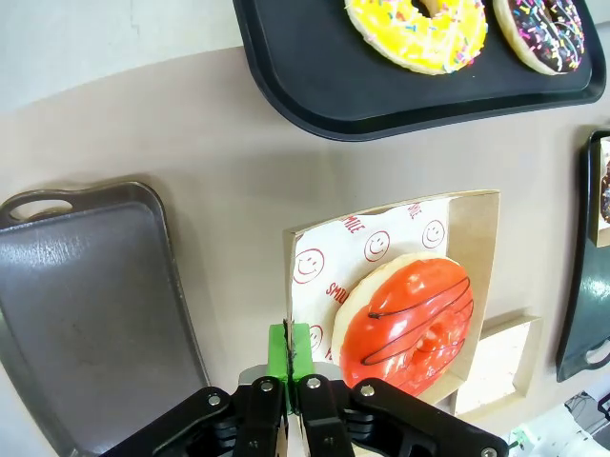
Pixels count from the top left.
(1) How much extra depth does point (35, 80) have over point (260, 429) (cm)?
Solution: About 17.3 centimeters
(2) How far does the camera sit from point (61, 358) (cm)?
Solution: About 32.4 centimeters
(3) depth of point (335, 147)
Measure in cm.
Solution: About 31.0 centimeters
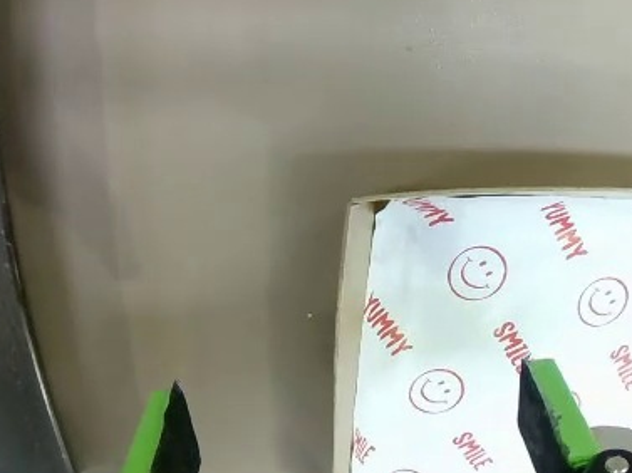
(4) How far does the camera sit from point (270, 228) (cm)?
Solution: About 17.4 centimeters
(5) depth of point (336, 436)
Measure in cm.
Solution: About 17.0 centimeters
